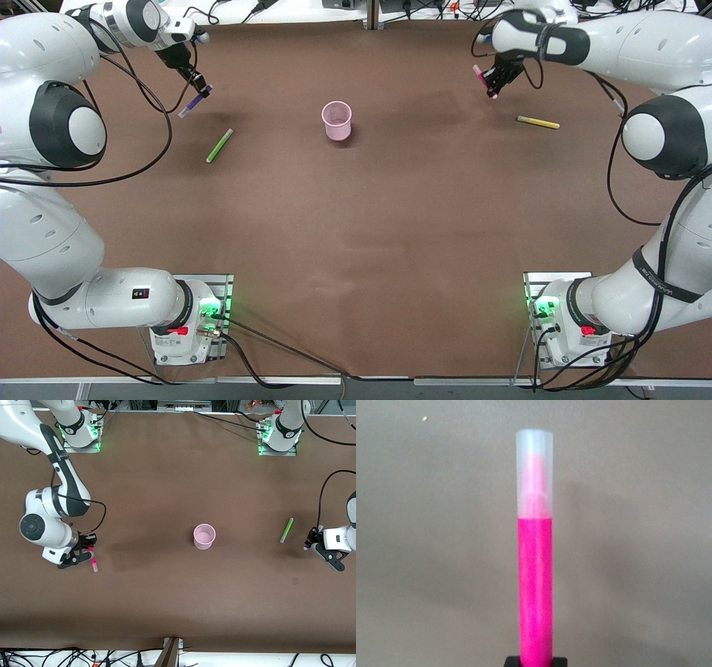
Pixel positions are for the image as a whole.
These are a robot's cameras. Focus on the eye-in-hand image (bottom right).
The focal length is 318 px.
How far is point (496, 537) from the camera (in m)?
0.248
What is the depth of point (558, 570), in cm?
24.9
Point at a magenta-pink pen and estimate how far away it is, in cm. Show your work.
Pixel: (535, 570)
Endpoints: (518, 576), (552, 576)
Span in pixels = 552 - 518 = 34 px
Real span ≈ 1.5 cm
Depth = focal length × real span / span in pixels = 318 × 1.5 / 34 = 14.0 cm
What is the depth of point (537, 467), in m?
0.126
